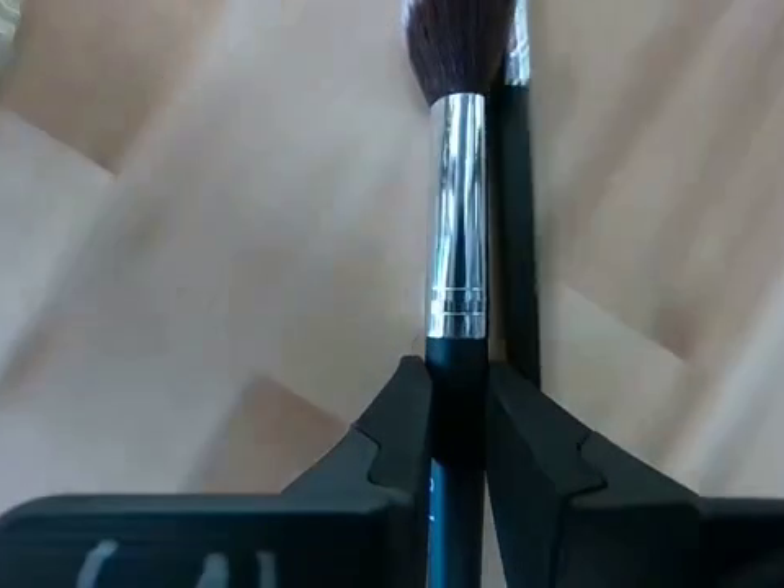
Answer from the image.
approx. length of the silver ferrule at pixel (456, 312) (cm) = 4.3
the brush at pixel (456, 30) depth (from camera) (cm) = 9.2
spatial distance the brush at pixel (456, 30) to the silver ferrule at pixel (456, 312) (cm) = 5.0
the silver ferrule at pixel (456, 312) camera depth (cm) = 9.5
